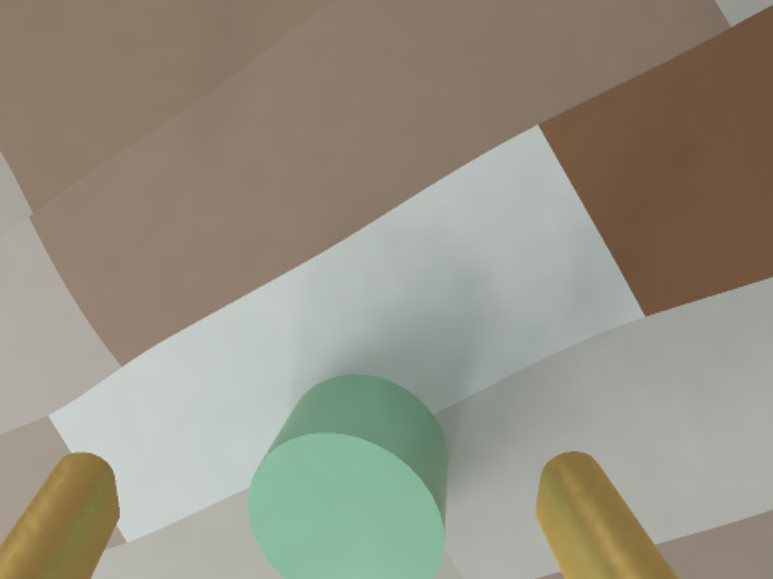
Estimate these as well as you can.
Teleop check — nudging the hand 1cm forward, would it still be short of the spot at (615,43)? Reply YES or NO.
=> YES
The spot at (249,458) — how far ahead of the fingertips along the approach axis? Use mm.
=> 39mm
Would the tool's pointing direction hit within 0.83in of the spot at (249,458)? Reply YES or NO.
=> NO
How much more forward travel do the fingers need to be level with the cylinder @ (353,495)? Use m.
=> 0.005m
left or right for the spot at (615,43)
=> right
